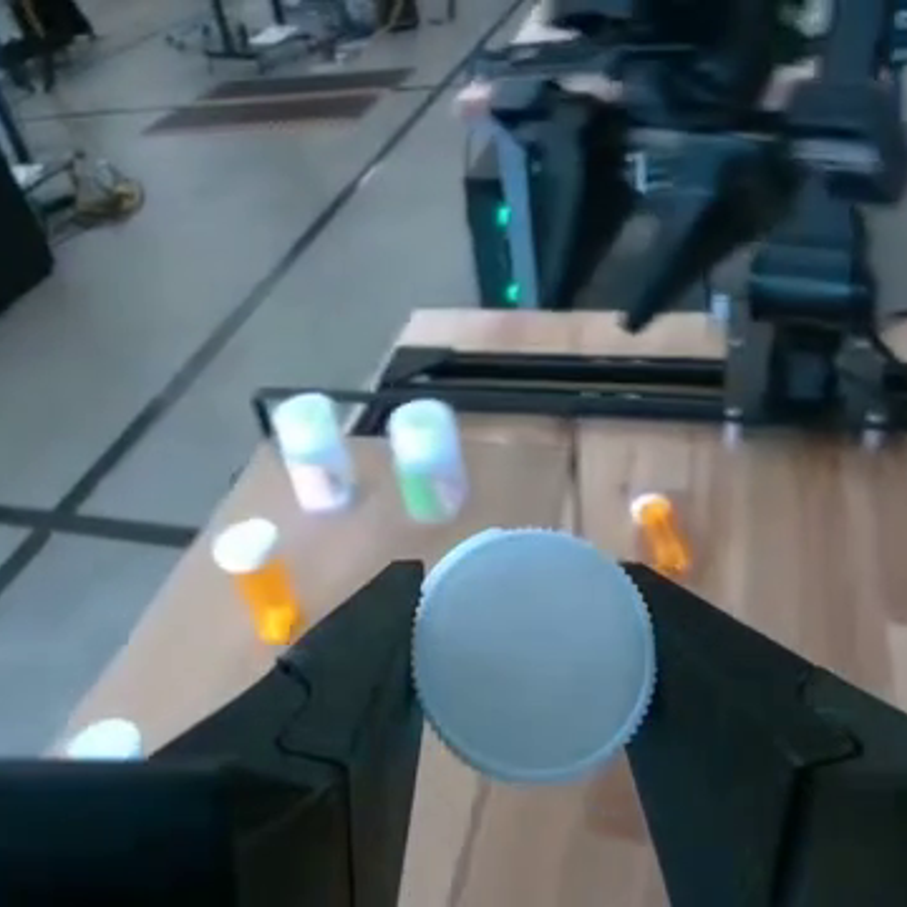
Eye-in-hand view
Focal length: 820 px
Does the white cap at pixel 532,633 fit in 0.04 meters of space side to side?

Yes

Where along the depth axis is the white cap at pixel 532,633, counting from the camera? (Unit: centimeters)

That's 8.4 centimeters.

